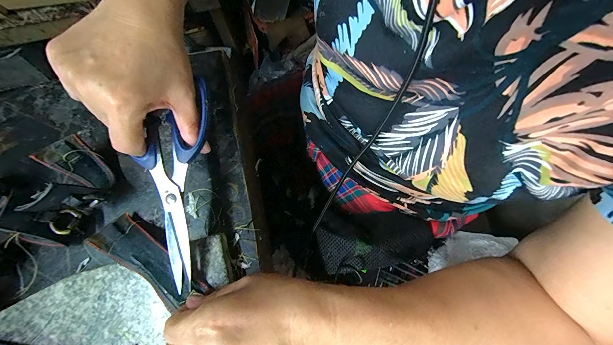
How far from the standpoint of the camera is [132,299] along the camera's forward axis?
0.24 metres

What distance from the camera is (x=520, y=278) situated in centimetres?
21.3

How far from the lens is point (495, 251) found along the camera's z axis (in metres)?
0.34

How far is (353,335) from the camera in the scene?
181 millimetres

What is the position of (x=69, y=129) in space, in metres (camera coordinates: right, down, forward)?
(-0.274, -0.049, 0.300)

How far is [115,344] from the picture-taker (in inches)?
9.16

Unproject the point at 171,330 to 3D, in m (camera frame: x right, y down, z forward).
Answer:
(-0.094, 0.111, 0.182)

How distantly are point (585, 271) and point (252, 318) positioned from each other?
22.5 cm

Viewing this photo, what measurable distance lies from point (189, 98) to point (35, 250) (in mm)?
241

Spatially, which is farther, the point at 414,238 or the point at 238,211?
the point at 414,238

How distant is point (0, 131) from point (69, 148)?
0.417ft

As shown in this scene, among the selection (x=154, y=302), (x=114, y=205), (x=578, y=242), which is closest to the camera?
(x=578, y=242)

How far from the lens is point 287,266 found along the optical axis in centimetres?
46.7

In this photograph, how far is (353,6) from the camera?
21.5 centimetres

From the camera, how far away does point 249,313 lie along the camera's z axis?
0.18 metres

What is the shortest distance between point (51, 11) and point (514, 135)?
105.4 centimetres

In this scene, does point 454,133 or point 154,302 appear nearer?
point 454,133

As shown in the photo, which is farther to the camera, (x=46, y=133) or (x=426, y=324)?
(x=46, y=133)

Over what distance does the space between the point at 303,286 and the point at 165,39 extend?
21.2 cm

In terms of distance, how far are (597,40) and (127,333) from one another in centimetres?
37.5

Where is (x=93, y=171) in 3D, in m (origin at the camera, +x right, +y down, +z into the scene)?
(-0.224, -0.001, 0.273)

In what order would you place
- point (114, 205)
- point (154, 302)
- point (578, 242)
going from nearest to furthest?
point (578, 242), point (154, 302), point (114, 205)

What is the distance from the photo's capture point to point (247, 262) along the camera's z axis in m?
0.26
